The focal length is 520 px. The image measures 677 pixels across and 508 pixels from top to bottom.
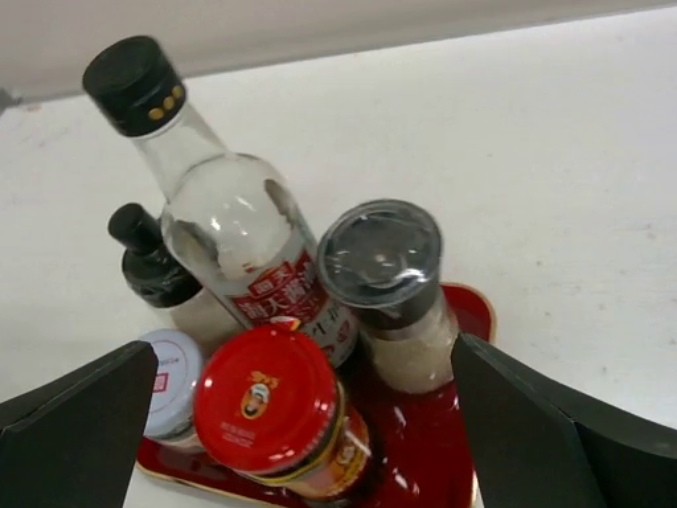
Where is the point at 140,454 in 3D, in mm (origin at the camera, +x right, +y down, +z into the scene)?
(-139, 141, 352)

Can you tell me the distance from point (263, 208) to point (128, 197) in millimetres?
357

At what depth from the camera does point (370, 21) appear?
57.8 cm

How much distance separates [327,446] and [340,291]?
0.07 metres

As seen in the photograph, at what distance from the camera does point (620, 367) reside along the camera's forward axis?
321 millimetres

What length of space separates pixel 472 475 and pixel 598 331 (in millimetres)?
126

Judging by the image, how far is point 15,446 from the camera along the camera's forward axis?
7.8 cm

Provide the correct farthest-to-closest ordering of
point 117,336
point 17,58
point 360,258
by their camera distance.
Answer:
point 17,58
point 117,336
point 360,258

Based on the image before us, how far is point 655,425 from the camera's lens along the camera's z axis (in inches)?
3.27

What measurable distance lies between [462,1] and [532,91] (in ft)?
0.47

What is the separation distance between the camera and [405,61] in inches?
21.22

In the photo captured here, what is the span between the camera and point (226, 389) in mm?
226

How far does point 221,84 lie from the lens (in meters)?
0.61

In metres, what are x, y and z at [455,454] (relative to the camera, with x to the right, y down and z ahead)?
(0.072, 0.123, 0.314)

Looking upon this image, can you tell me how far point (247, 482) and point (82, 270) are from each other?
0.932ft

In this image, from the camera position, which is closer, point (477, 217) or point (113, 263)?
point (477, 217)

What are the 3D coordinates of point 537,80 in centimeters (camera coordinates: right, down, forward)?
(17.7, -15.4, 47.5)

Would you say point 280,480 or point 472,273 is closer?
point 280,480

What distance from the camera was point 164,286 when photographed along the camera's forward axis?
0.31 metres

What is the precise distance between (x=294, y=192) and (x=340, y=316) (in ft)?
0.64

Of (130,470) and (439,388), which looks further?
(439,388)

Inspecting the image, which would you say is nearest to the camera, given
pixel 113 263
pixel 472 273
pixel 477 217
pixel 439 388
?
pixel 439 388

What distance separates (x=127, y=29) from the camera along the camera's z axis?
637mm
